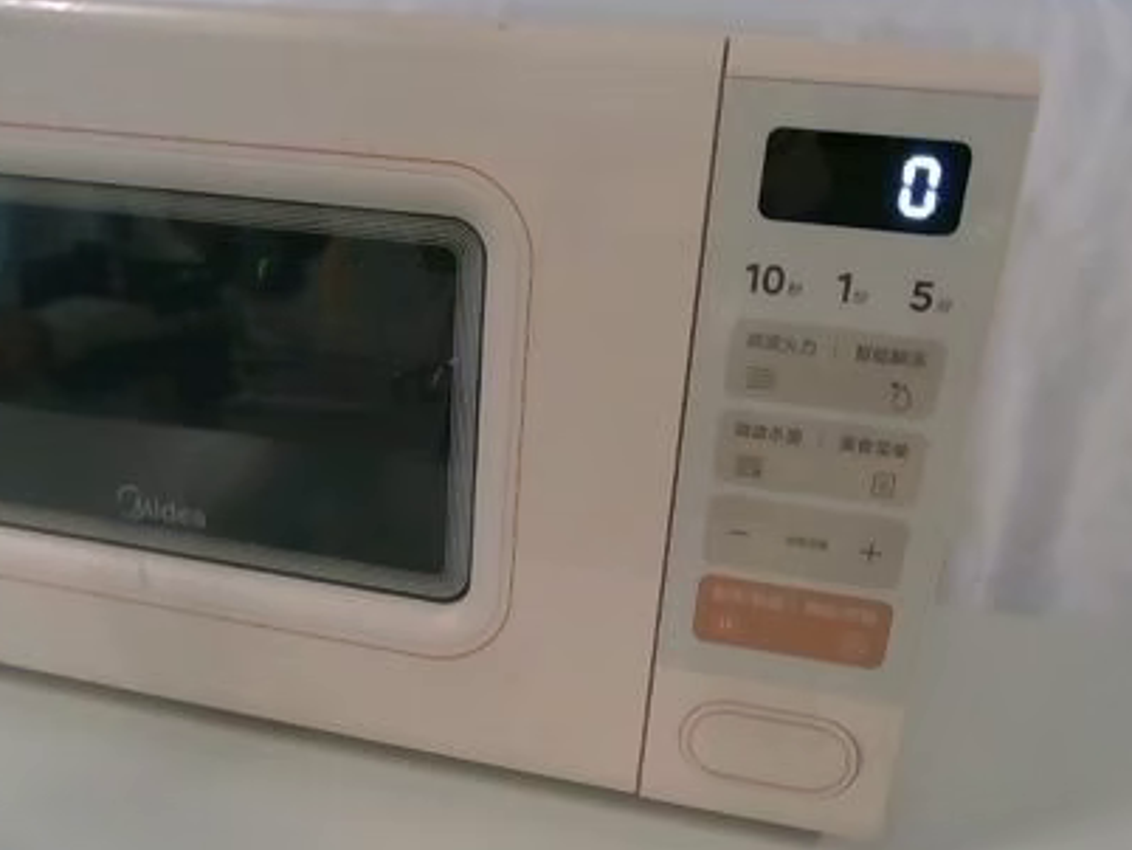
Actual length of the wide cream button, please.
It's about 5.8 centimeters long.
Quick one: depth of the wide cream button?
About 35.7 centimeters from the camera.
